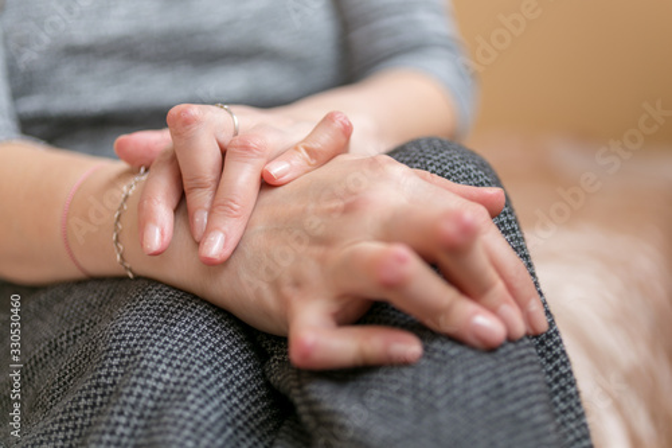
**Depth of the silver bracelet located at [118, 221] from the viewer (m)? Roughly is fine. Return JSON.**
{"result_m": 0.48}

